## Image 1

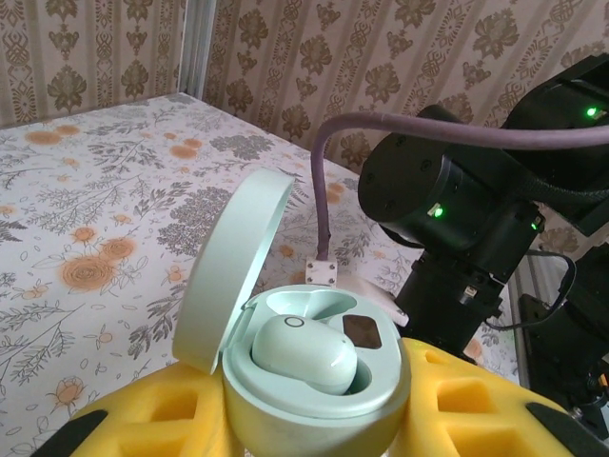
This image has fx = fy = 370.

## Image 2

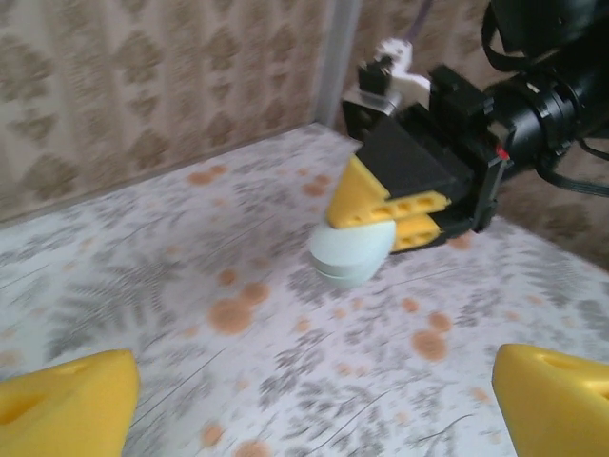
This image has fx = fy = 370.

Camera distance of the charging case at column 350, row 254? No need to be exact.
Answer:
0.20 m
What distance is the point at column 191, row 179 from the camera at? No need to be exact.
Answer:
0.58 m
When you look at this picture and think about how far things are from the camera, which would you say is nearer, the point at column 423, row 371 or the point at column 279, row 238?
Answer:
the point at column 423, row 371
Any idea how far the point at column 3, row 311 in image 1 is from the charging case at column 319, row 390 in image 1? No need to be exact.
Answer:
0.33 m
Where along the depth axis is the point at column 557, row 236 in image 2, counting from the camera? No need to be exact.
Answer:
0.66 m
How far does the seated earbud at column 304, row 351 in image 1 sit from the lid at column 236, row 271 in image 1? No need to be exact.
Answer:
0.02 m
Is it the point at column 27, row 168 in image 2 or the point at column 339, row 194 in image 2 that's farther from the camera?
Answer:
the point at column 27, row 168 in image 2
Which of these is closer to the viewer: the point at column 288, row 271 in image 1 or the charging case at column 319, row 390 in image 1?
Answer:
the charging case at column 319, row 390 in image 1
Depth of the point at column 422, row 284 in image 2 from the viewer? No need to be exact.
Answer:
0.48 m
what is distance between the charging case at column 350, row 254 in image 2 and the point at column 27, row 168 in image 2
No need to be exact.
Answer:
0.46 m
